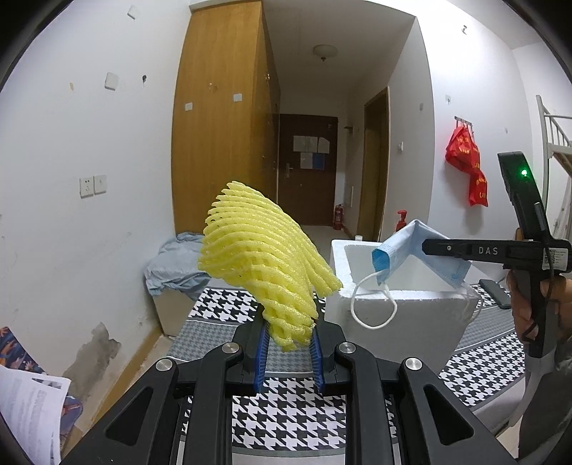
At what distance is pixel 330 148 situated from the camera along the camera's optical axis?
360.2 cm

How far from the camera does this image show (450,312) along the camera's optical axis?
7.16 inches

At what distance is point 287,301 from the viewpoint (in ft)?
0.307

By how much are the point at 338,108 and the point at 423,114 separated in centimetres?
259.7

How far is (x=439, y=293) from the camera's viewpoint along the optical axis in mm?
188

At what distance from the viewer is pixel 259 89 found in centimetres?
138.2

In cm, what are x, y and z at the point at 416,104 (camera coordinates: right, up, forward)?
(104.0, 116.4, 126.2)

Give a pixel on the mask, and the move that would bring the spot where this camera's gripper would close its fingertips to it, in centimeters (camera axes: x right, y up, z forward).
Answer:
(404, 250), offset (13.2, 3.3, 9.4)

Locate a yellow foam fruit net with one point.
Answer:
[261, 258]

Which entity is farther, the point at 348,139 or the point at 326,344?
the point at 348,139

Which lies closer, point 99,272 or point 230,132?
point 99,272

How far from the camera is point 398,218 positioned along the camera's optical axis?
1.816 metres

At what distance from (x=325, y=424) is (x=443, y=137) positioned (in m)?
1.729

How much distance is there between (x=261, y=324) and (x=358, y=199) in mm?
3171

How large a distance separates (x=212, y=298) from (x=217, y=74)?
1.513 m

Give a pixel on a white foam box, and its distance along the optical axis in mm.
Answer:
[400, 304], 186 mm

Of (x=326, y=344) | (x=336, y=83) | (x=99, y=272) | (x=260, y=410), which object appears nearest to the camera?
(x=326, y=344)

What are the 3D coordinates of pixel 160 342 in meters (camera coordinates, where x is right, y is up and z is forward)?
(-0.844, -0.621, 1.193)

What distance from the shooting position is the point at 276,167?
3577mm

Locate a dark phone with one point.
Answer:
[495,293]

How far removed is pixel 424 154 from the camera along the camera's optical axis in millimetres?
1297
